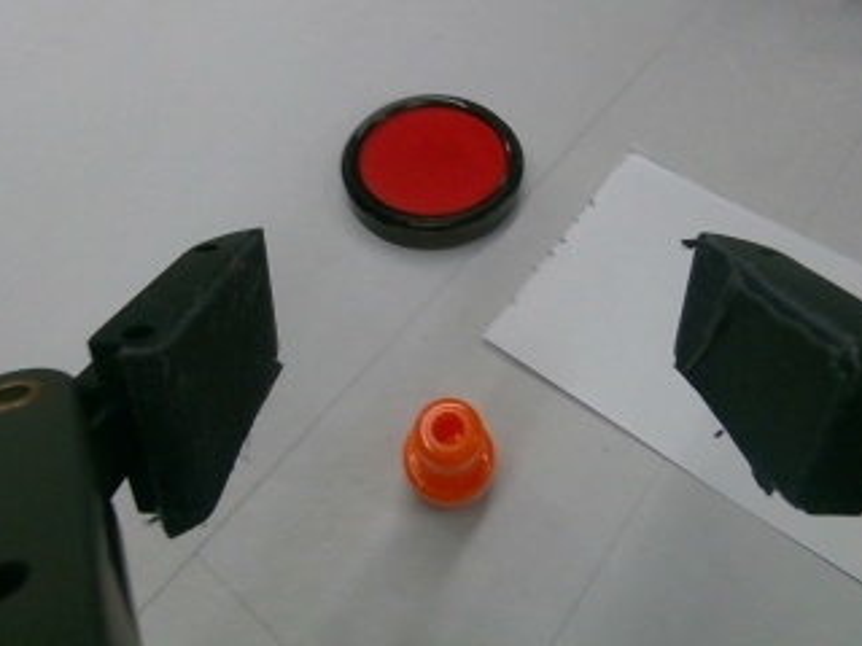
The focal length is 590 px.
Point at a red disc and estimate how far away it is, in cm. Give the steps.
Pixel: (432, 154)
Edge pixels: (359, 161), (505, 161)
Size in the image = 505 - 359 = 146 px
Physical size ≈ 5.4 cm
Distance from the camera = focal length · physical size / size in the image = 590 · 5.4 / 146 = 21.8 cm
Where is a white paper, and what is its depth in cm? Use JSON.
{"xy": [588, 327], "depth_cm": 19.6}
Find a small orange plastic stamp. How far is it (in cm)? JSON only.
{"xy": [448, 448], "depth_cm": 14.2}
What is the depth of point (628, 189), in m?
0.23
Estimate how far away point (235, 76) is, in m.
0.26
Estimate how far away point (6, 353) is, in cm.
19.3
